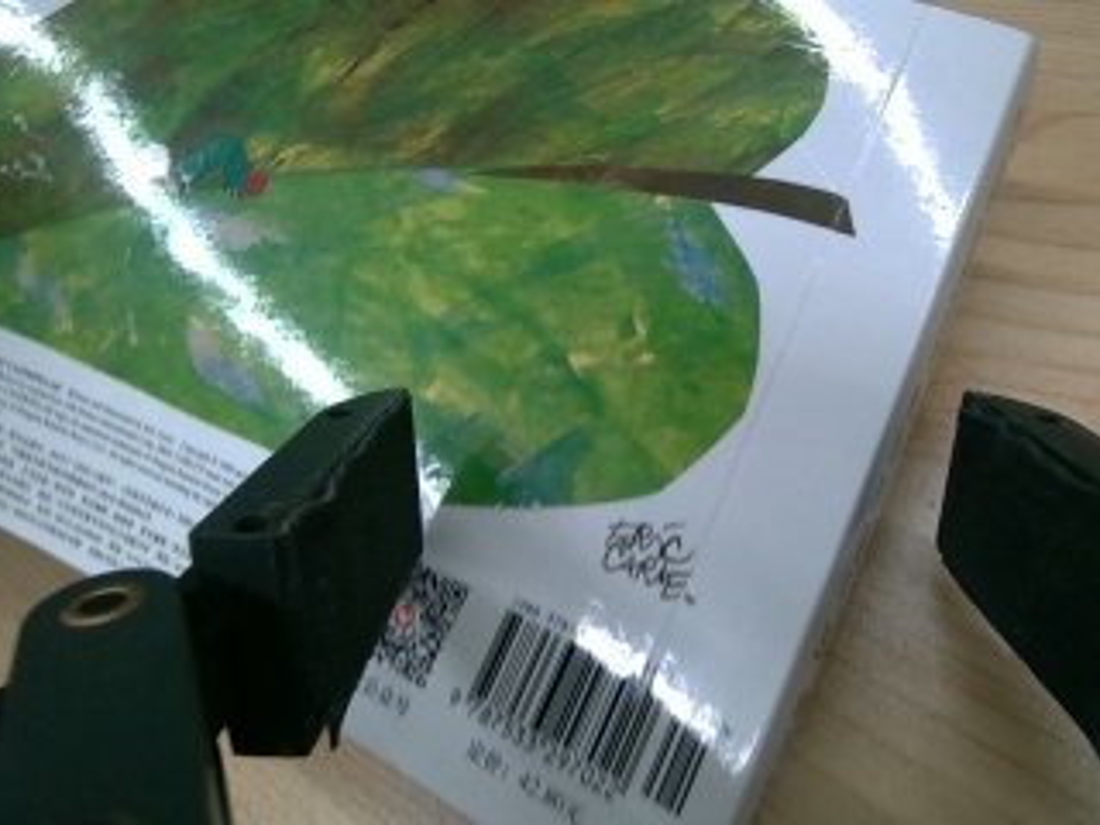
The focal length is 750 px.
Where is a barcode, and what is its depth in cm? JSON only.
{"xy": [544, 692], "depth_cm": 8.4}
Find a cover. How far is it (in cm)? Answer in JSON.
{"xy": [599, 218], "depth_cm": 10.4}
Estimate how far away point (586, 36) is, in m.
0.118
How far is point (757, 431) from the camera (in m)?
0.090
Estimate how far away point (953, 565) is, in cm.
9.2
